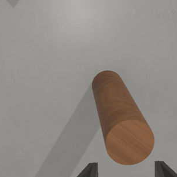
**Does the cylinder @ [121, 120] fall at a range of less than 200 mm from the camera? Write 1 for yes and 0 for no.**
1

**Say the depth of point [70, 61].**
Point [70, 61] sits about 209 mm away.

**What's the straight distance from point [9, 22] over to the cylinder @ [121, 120]?**
105 mm

**Find the real distance, not the image one, between point [102, 89] and point [70, 61].**
About 38 mm, straight-line.

**What's the distance from my viewpoint to point [20, 169]?**
229 mm.

